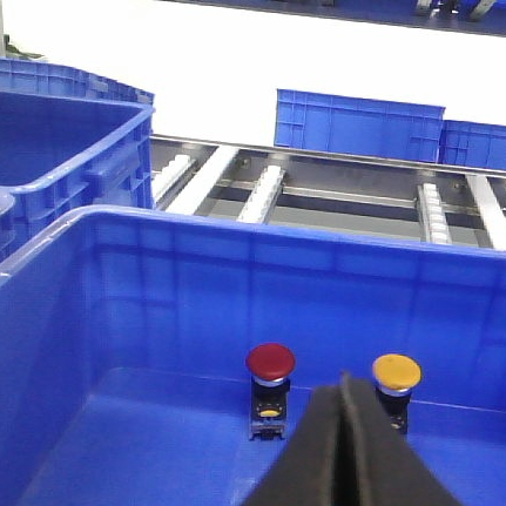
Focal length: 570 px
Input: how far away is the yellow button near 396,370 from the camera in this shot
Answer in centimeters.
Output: Around 43.7 centimetres
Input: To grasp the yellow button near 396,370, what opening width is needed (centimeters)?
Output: Around 3.6 centimetres
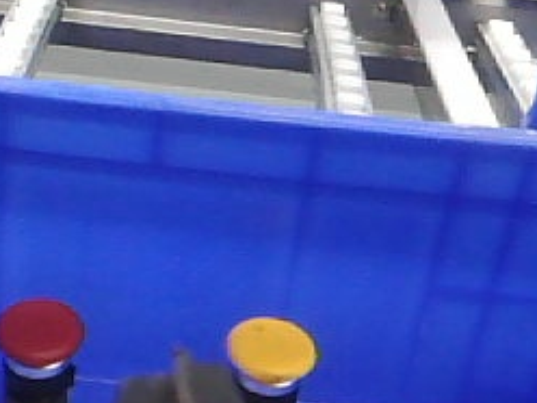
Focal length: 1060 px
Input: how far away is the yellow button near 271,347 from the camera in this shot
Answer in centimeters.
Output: Around 43.7 centimetres
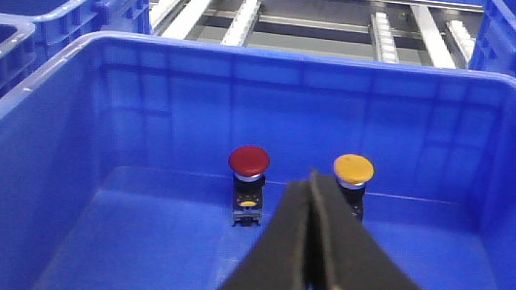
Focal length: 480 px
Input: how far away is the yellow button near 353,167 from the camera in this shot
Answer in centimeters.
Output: Around 43.7 centimetres
